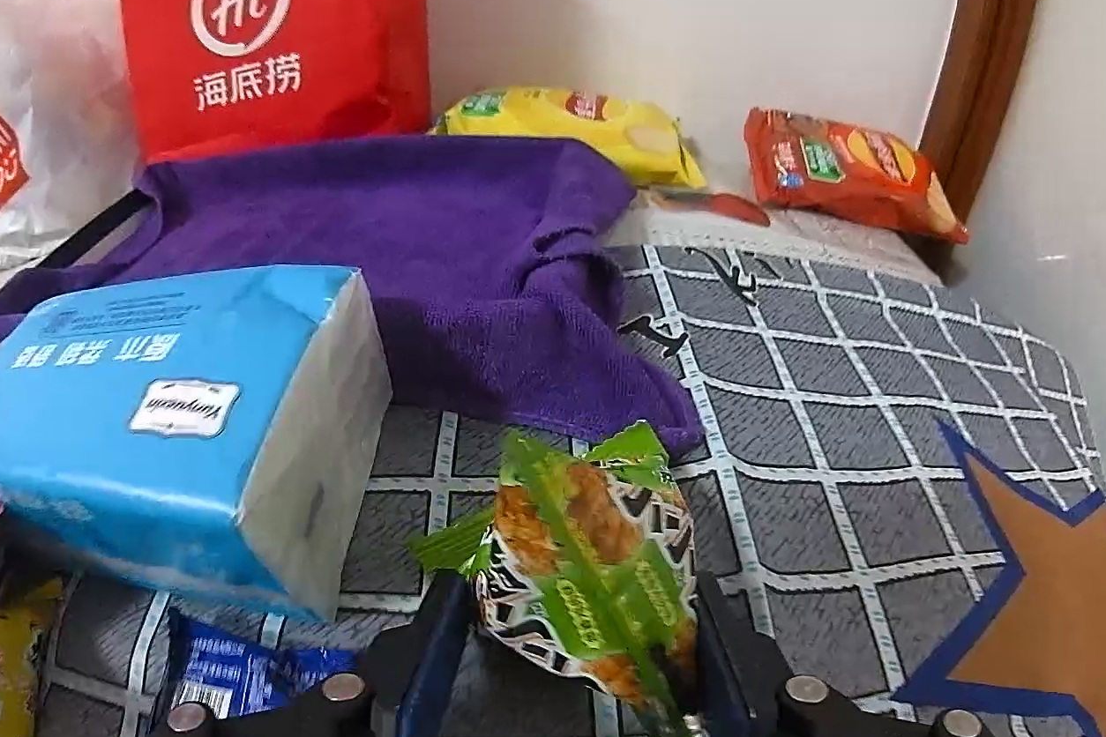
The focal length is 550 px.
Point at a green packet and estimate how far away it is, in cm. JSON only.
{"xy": [576, 563], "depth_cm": 9.1}
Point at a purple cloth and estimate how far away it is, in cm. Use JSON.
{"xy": [474, 237], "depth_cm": 25.5}
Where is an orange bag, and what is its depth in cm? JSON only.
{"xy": [807, 161], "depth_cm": 33.8}
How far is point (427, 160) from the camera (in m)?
0.298
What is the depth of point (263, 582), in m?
0.101
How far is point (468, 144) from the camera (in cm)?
29.5
